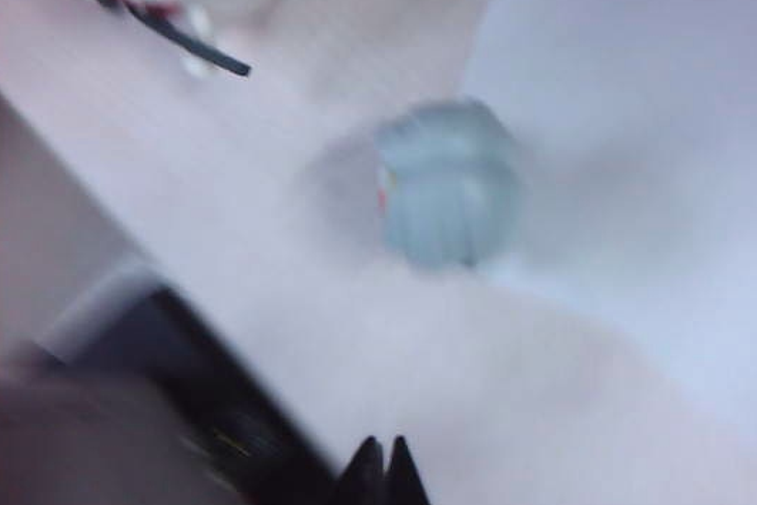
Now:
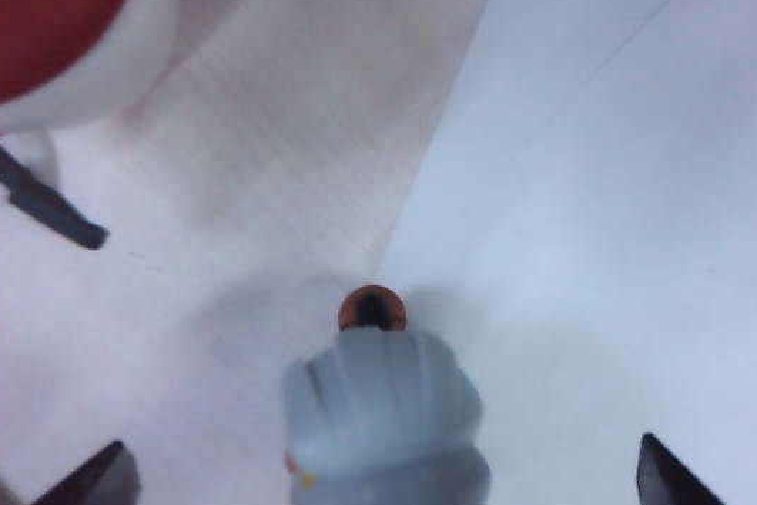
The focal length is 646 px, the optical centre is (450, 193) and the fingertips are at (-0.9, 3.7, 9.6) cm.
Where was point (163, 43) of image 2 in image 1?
out of view
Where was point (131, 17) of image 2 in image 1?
out of view
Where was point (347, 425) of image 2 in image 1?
[419, 142]
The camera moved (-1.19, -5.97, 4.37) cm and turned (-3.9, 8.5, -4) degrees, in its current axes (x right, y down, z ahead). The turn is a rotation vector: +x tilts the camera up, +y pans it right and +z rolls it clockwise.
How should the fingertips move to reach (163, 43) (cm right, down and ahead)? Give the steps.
In image 1: out of view, so can't triangulate
Depth by eye ≈ 14.3 cm
Right of the camera = (x - centre x) * depth / focal length = (163 - 450) * 14.3 / 646 = -6.4 cm
Down from the camera = (y - centre y) * depth / focal length = (43 - 193) * 14.3 / 646 = -3.3 cm
From the fingertips = (right, down, depth) - fingertips = (-6.4, -3.3, 14.3) - (-0.9, 3.7, 9.6) = (-5.5, -7.0, 4.7) cm
Would closing now pinch that exact spot? no
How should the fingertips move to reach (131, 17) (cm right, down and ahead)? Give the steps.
In image 1: out of view, so can't triangulate
Depth by eye ≈ 11.7 cm
Right of the camera = (x - centre x) * depth / focal length = (131 - 450) * 11.7 / 646 = -5.8 cm
Down from the camera = (y - centre y) * depth / focal length = (17 - 193) * 11.7 / 646 = -3.2 cm
From the fingertips = (right, down, depth) - fingertips = (-5.8, -3.2, 11.7) - (-0.9, 3.7, 9.6) = (-4.9, -6.9, 2.1) cm
Would closing now pinch that exact spot? no
